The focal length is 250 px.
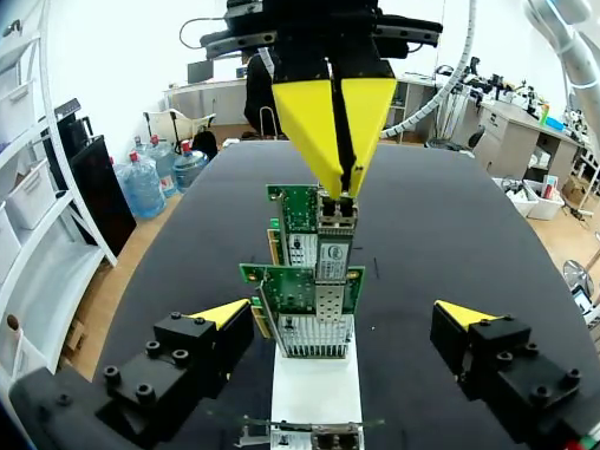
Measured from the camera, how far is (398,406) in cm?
17.4

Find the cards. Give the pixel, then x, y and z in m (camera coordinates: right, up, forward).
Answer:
[307, 301], at (0.004, -0.045, 0.143)

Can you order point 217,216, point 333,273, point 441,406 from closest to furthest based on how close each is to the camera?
point 333,273 → point 441,406 → point 217,216

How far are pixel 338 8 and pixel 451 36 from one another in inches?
122.23

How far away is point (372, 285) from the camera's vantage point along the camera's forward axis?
28.7 cm

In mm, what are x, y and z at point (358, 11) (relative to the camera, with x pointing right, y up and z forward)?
(26, 114, 94)

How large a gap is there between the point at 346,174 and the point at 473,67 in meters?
2.393

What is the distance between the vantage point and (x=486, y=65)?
1.794m

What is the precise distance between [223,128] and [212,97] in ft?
1.503

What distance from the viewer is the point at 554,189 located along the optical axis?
1.263 metres

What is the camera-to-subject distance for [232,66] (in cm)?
244.3

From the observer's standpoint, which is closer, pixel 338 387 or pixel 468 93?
pixel 338 387

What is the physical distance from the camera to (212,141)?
1.954 meters

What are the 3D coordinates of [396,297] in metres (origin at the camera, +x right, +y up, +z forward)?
(0.112, -0.087, 0.271)

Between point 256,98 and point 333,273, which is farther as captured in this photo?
point 256,98

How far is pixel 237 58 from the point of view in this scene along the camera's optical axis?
240.6cm

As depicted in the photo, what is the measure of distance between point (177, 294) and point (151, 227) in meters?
1.567

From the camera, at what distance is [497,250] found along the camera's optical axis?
0.304 metres
